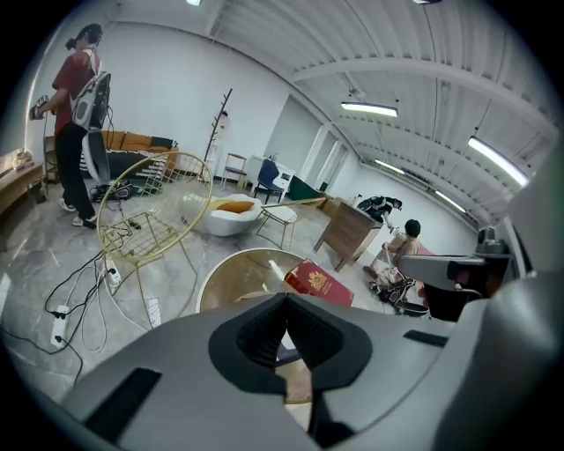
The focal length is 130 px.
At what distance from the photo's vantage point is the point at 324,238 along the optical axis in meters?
1.650

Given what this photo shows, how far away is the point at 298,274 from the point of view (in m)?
0.504

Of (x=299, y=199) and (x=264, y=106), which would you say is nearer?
(x=264, y=106)

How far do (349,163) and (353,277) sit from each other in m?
4.721

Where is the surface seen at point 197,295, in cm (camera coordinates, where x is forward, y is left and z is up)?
(69.1, 54.3, -43.5)

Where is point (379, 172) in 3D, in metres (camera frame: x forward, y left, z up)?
(4.401, -3.743, 2.143)

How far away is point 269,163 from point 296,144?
1.767 meters

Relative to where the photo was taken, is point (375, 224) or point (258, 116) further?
point (258, 116)

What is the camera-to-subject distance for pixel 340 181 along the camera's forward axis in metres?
4.983

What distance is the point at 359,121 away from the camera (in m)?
2.748

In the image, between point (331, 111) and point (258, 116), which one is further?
point (331, 111)

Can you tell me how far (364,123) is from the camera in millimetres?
2730

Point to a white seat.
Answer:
[232,211]

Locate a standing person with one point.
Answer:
[66, 84]

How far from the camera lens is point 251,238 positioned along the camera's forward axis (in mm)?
1446

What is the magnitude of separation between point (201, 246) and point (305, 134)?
3.900m

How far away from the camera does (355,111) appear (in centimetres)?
245.8

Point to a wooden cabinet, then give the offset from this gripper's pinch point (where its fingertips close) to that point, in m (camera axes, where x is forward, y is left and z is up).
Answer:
[348,233], offset (1.333, -0.726, -0.035)

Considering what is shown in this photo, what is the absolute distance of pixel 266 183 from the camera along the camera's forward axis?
7.440 ft

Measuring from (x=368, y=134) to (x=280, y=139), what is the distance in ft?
8.755
